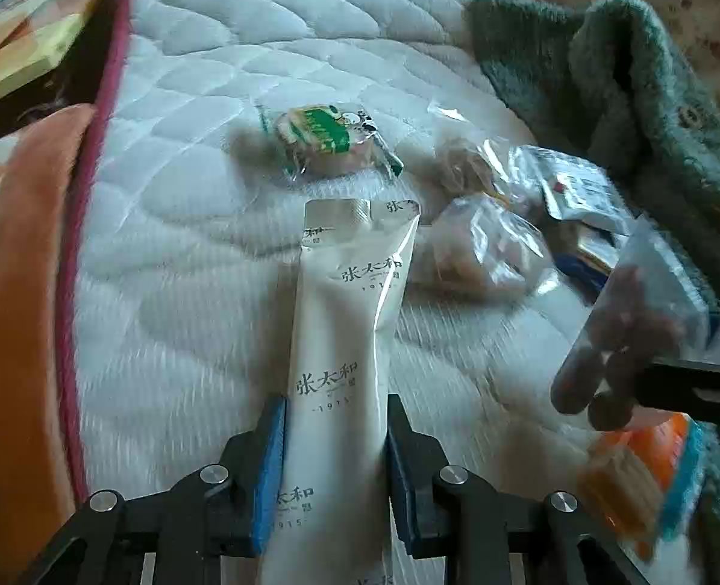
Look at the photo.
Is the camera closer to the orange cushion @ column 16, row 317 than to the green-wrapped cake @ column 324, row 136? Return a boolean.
true
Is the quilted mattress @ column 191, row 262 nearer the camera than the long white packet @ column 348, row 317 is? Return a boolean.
false
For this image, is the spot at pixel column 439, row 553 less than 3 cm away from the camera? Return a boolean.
false
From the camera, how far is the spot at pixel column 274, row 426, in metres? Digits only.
0.095
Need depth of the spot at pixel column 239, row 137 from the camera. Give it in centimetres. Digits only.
20.2
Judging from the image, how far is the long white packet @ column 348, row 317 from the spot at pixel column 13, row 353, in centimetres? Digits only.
14.6
